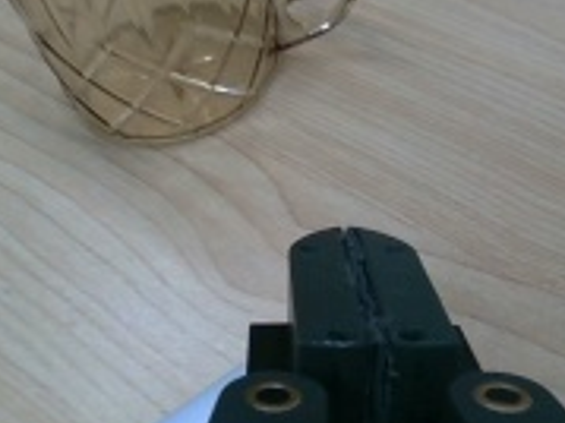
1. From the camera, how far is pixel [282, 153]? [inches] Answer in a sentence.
The distance from the camera to pixel [282, 153] is 7.9 inches.
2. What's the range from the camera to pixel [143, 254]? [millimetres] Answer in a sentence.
The distance from the camera to pixel [143, 254] is 186 millimetres.
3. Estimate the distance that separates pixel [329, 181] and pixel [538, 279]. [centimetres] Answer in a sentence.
In the real scene, pixel [329, 181] and pixel [538, 279] are separated by 6.1 centimetres, point to point.
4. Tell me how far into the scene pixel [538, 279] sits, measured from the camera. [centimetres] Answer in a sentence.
Pixel [538, 279] is at a depth of 16.4 centimetres.
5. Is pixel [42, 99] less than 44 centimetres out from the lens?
Yes
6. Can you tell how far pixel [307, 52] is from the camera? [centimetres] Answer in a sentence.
Along the camera's viewing axis, pixel [307, 52] is 22.7 centimetres out.
